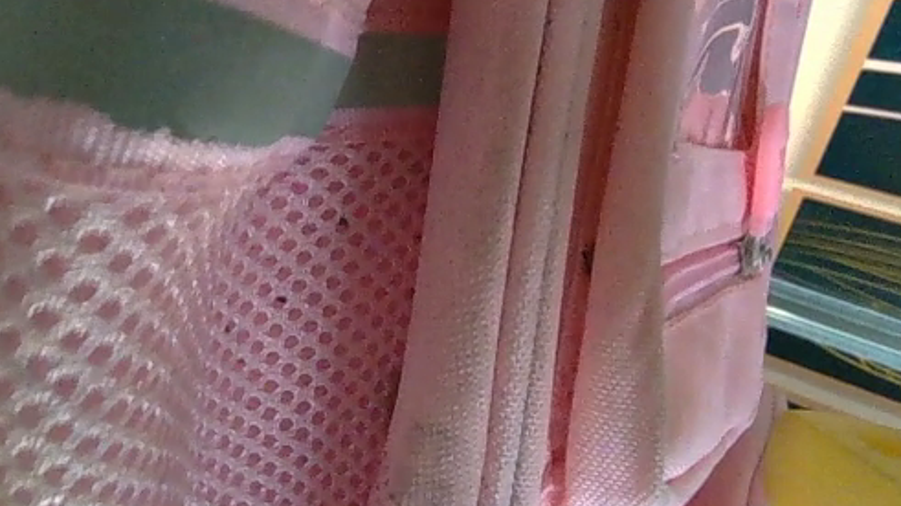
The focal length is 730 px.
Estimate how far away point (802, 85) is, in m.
0.53
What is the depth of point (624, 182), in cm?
8.9
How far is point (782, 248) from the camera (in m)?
0.77
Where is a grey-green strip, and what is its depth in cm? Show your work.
Position in the image: (158, 57)
Endpoints: (182, 136), (209, 1)
Size in the image = sqrt((209 - 182)^2 + (136 - 1)^2) = 138 px
Real size: about 1.1 cm
Distance = focal length * real size / size in the image = 730 * 1.1 / 138 = 5.8 cm
